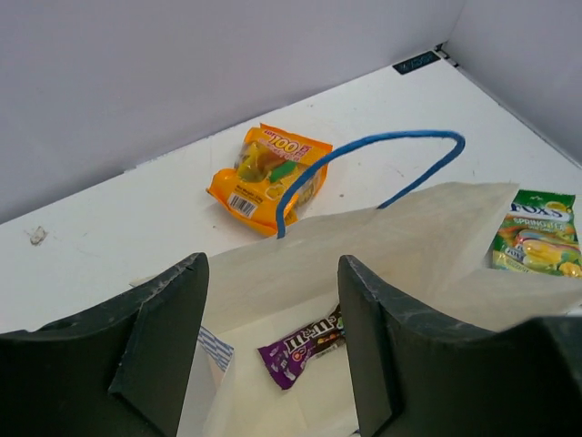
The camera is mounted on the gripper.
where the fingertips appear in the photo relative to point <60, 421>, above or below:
Above.
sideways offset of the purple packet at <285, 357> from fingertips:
Right by 0.7 cm.
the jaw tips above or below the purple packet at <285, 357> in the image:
Above.
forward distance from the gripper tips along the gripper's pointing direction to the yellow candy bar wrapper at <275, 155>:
32.6 cm.
